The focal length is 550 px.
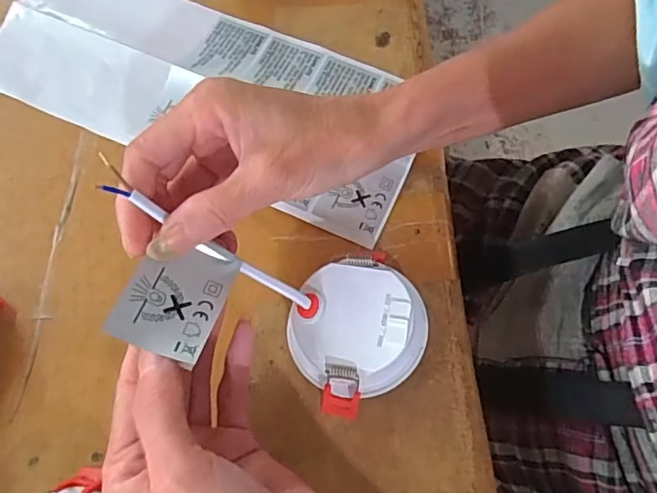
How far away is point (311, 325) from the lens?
0.882 ft

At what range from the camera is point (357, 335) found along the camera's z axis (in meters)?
0.264

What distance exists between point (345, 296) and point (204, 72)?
0.616 feet

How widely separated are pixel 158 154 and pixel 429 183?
16.9 cm

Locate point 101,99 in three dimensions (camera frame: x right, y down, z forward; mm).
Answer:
(-147, -95, 355)

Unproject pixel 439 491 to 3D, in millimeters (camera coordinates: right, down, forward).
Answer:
(54, 119, 265)

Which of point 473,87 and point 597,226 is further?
point 597,226

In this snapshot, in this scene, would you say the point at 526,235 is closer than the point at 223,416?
No

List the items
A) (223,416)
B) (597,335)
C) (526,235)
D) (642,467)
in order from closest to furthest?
(223,416) < (642,467) < (597,335) < (526,235)

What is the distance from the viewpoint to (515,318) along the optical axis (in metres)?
0.381

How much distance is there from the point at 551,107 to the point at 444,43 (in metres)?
1.234

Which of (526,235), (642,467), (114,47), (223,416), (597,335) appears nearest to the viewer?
(223,416)

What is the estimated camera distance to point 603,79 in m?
0.321

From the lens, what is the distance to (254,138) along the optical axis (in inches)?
9.45

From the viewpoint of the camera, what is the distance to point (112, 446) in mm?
215

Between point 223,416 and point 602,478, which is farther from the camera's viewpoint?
point 602,478

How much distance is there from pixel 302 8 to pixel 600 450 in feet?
1.132

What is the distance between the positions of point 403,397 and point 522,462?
0.118 metres

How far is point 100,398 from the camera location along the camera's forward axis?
0.279 meters

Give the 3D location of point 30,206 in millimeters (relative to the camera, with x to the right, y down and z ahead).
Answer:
(-176, -23, 322)

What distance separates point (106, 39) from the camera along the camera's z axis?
364 mm

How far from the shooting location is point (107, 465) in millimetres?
211

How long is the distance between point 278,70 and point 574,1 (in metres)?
0.185
